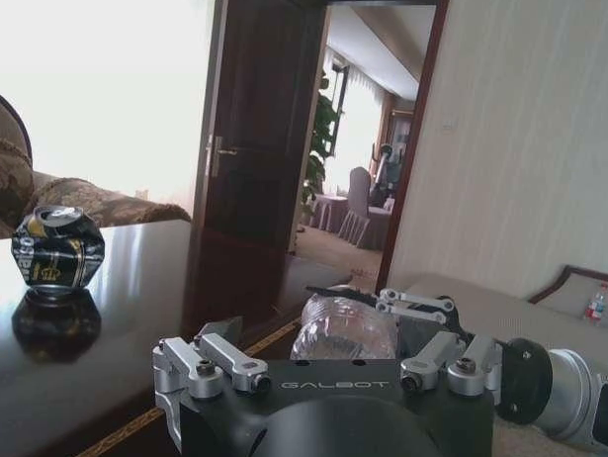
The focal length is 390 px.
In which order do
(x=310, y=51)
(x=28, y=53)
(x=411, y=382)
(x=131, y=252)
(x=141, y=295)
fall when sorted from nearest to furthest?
1. (x=411, y=382)
2. (x=141, y=295)
3. (x=131, y=252)
4. (x=28, y=53)
5. (x=310, y=51)

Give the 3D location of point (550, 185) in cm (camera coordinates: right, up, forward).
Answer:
(125.8, 22.0, 198.4)

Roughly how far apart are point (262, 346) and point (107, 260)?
28.1cm

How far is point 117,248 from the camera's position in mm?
648

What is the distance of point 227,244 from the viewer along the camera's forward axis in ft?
2.59

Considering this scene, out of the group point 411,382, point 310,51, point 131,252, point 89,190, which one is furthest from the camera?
point 310,51

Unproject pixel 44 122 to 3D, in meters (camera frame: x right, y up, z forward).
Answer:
(-1.533, 0.629, 2.277)

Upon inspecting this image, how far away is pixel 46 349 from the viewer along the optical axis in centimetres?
34.8

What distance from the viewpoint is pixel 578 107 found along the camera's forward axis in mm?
1895

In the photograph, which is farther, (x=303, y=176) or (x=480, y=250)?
(x=303, y=176)

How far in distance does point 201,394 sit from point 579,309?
7.718 feet

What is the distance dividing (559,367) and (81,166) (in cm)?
280.3

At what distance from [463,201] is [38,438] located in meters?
2.24

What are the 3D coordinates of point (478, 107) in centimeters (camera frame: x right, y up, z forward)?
(94.5, 65.5, 210.7)

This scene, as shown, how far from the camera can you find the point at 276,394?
134 millimetres

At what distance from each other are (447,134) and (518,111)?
0.36 metres

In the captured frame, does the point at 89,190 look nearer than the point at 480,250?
Yes

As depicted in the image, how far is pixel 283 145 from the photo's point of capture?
259.5cm

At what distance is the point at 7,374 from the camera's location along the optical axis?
0.999ft

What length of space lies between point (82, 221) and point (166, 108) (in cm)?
206.8

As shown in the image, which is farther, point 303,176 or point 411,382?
point 303,176

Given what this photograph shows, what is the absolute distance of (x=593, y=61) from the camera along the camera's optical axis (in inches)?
72.89

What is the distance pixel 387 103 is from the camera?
5004mm
